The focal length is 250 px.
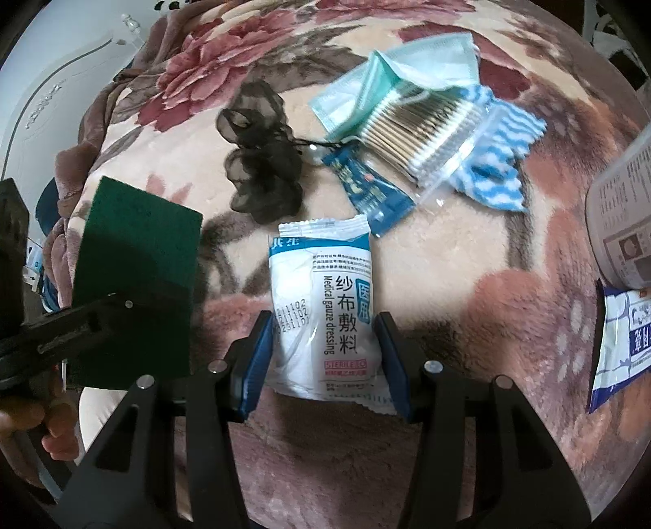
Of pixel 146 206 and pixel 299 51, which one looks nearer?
pixel 146 206

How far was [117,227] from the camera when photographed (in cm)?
13.1

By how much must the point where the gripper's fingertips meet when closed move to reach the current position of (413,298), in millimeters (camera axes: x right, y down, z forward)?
(54, -13, 11)

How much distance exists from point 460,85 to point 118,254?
0.252 metres

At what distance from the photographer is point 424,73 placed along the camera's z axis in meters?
0.123

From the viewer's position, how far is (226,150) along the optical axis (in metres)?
0.245

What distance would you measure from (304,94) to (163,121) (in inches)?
15.38

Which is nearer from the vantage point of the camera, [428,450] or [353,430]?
[428,450]

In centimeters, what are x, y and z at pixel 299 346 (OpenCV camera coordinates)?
(-0.9, 3.7, 10.0)

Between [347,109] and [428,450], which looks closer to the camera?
[428,450]

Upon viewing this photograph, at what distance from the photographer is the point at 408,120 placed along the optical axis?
0.142 metres

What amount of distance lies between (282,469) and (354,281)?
5.11 inches

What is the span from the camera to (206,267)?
20.8cm

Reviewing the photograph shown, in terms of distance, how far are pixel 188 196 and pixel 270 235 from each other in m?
0.131

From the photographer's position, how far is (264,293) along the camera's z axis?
0.185 meters

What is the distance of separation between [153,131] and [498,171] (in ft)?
1.954

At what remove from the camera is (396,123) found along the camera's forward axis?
0.487 ft

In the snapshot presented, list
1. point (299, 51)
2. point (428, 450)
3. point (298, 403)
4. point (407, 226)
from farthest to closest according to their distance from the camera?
point (299, 51)
point (407, 226)
point (298, 403)
point (428, 450)

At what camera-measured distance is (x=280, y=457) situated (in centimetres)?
12.0

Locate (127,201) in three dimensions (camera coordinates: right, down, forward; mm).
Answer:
(-141, -42, 138)

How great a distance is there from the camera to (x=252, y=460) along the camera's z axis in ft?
0.407

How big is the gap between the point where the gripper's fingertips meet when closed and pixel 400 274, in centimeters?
5.8

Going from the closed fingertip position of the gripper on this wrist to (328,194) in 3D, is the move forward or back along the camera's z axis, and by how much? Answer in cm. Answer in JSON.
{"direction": "forward", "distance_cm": 6.1}

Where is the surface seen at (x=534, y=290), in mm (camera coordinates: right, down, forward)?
(131, 19, 111)

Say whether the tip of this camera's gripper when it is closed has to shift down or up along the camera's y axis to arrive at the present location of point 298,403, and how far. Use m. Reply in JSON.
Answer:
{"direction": "down", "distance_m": 0.052}

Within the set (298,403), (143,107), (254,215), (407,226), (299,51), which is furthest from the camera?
(143,107)
